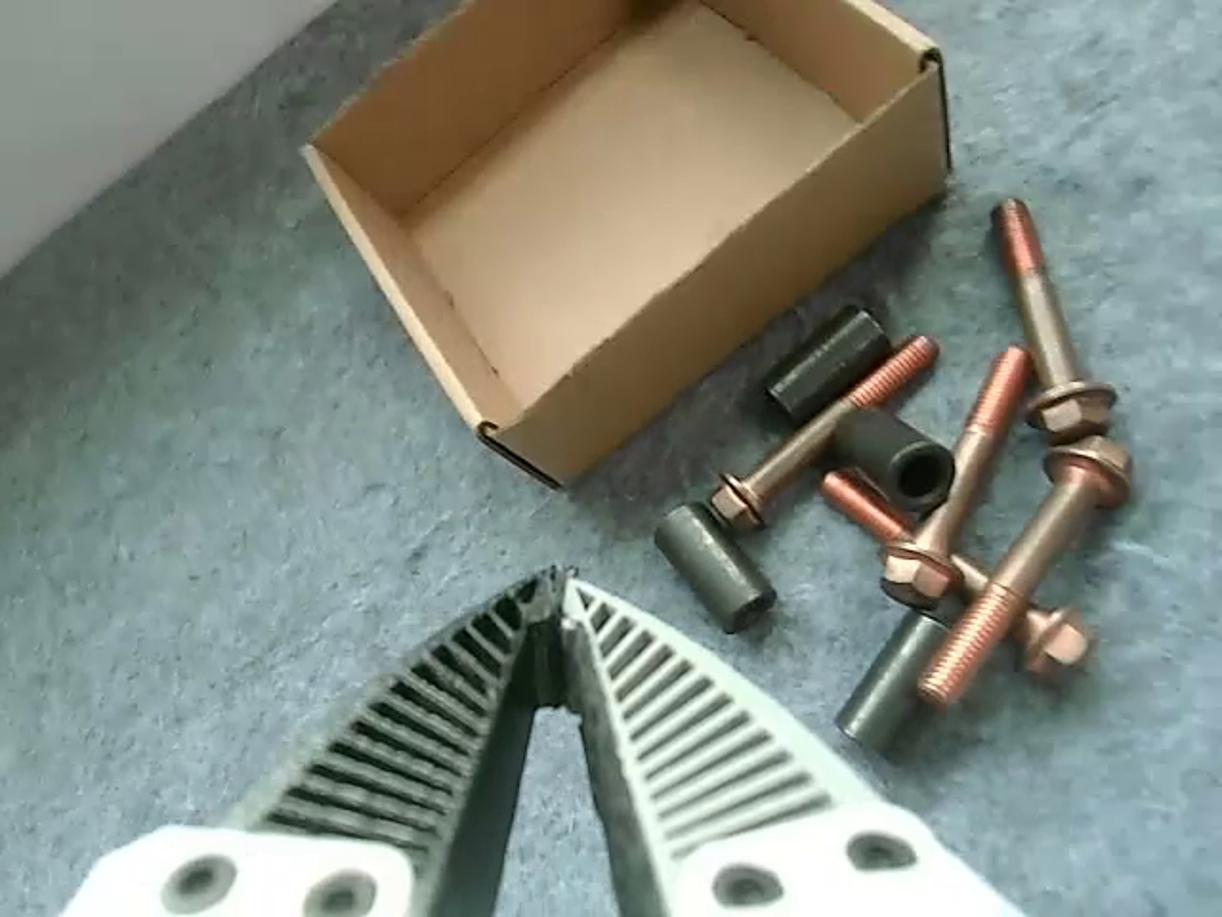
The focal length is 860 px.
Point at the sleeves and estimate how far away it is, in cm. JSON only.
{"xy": [716, 566], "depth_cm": 22.9}
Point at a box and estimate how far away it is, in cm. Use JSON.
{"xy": [745, 325], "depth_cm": 25.5}
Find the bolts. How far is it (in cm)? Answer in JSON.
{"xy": [1022, 575], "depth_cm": 19.7}
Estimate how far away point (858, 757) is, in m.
0.214
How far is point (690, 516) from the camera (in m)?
0.237
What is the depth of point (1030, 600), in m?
0.200
